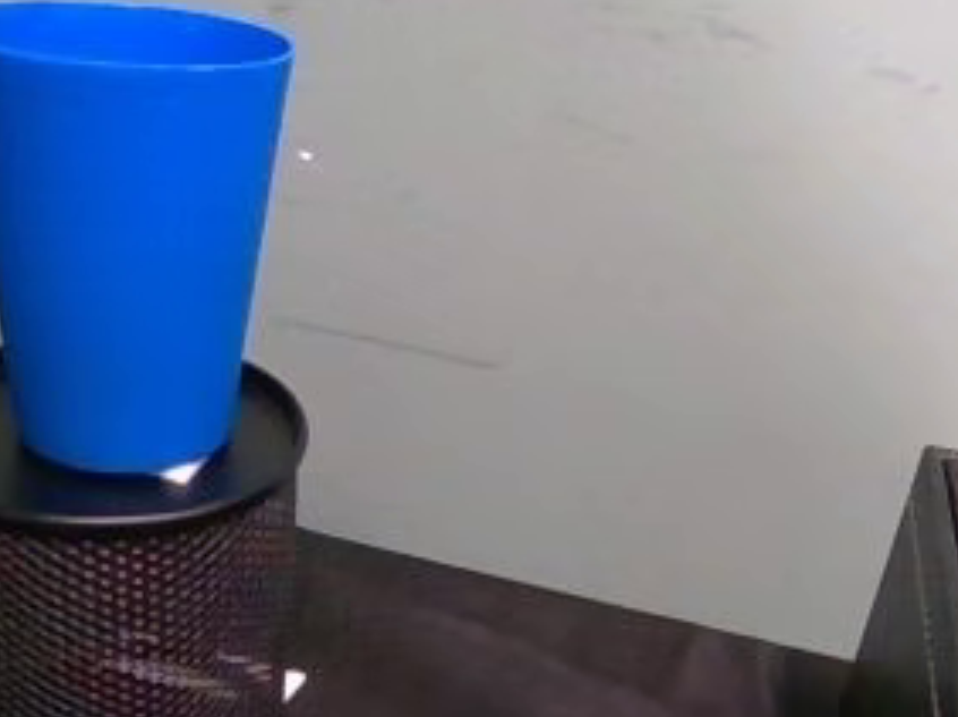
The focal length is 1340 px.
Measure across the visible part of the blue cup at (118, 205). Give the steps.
Actual size ~ 9.5 cm
Edges: (118, 5), (118, 470)
Size in pixels = 470 - 5 = 465 px
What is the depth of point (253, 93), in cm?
23.3
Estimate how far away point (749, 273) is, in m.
0.628
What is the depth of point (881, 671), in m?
0.317
